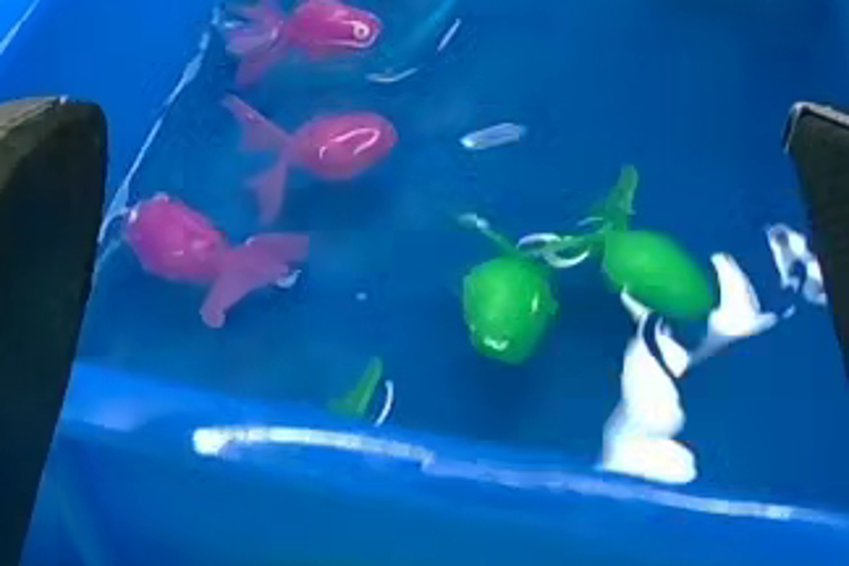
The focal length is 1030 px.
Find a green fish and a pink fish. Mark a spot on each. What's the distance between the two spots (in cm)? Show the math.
Green fish: pixel (507, 292), depth ≈ 19.7 cm
Pink fish: pixel (174, 239), depth ≈ 21.3 cm
Gap in the image plane ≈ 6.7 cm
Depth gap = 21.3 - 19.7 = 1.6 cm
Total distance = √(gap in the image plane² + depth gap²) = √(6.7² + 1.6²) = 6.9 cm
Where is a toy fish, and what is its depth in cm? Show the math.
Location: (326, 30)
Opposite edges: (226, 49), (359, 9)
Span in pixels = √((359 - 226)² + (49 - 9)²) = 139 px
Real span ≈ 3.5 cm
Distance = focal length · real span / span in pixels = 1030 · 3.5 / 139 = 25.9 cm
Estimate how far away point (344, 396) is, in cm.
19.4
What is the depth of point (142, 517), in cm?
14.5
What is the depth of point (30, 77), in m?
0.18
